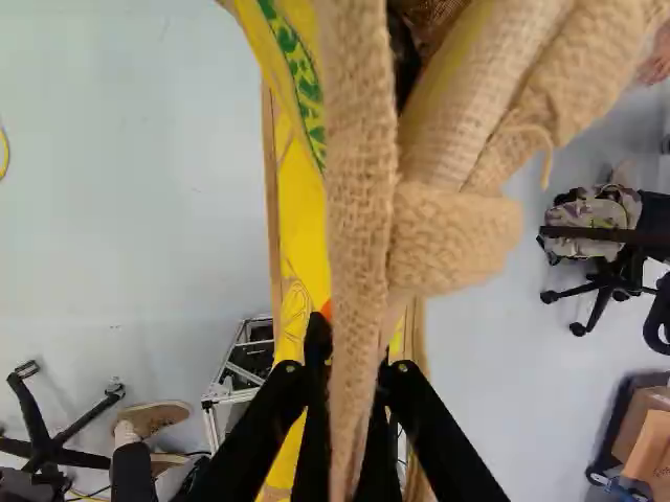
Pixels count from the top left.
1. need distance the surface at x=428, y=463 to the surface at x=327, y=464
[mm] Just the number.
42
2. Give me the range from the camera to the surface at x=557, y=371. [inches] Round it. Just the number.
61
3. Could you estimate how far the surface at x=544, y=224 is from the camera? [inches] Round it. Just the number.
52
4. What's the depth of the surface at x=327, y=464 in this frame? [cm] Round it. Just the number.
9
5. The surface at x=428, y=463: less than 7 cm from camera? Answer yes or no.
no
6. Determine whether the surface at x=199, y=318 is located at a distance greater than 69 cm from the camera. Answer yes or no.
yes
